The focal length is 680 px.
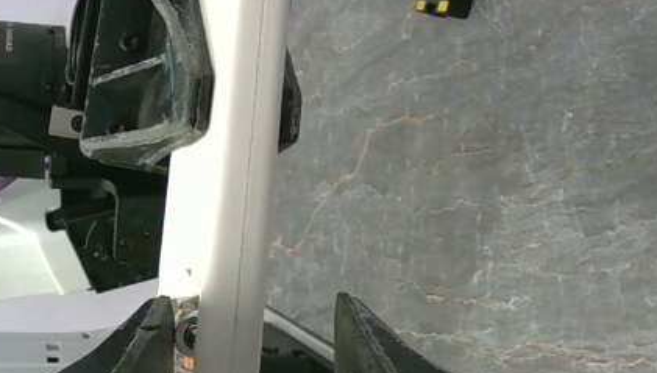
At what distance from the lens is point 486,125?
0.427 metres

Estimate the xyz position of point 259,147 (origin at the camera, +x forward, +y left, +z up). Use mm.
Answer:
(156, 16, 9)

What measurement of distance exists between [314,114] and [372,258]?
6.63 inches

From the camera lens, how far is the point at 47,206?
1.105 ft

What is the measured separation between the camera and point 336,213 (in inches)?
22.15

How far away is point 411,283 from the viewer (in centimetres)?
46.4

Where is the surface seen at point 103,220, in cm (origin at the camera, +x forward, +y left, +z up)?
(33.5, 11.5, -1.7)

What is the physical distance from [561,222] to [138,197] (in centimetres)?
21.9

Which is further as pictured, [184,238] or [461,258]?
[461,258]

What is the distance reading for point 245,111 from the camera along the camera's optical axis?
0.156m

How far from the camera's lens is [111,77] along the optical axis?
212 millimetres

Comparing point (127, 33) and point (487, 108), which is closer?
point (127, 33)

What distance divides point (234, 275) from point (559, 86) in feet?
0.935

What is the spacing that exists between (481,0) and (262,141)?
330 millimetres

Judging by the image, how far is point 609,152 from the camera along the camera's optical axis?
350mm

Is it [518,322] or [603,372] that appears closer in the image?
[603,372]

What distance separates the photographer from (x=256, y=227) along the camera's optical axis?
152 millimetres

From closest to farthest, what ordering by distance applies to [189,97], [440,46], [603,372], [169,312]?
[169,312]
[189,97]
[603,372]
[440,46]

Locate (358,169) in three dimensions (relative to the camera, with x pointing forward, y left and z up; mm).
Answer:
(544, -22, 13)

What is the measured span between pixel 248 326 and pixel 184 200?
4.1 centimetres

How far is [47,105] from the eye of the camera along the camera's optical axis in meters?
0.288

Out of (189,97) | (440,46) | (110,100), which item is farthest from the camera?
(440,46)

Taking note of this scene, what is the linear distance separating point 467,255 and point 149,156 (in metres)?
0.265
